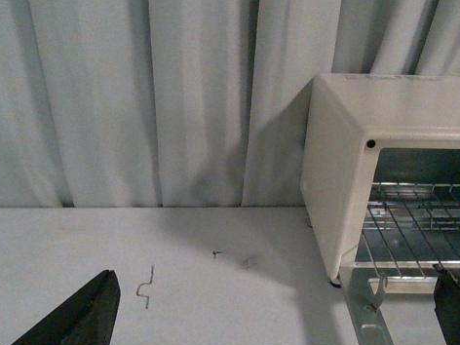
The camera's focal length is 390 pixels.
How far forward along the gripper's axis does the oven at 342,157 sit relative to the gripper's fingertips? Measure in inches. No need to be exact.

Looks like 10 inches.

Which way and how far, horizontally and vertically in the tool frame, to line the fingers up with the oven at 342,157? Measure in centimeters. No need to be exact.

The gripper should go 10 centimeters to the right and 9 centimeters down.

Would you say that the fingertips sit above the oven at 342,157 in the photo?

No.

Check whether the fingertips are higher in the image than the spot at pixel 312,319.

Yes.

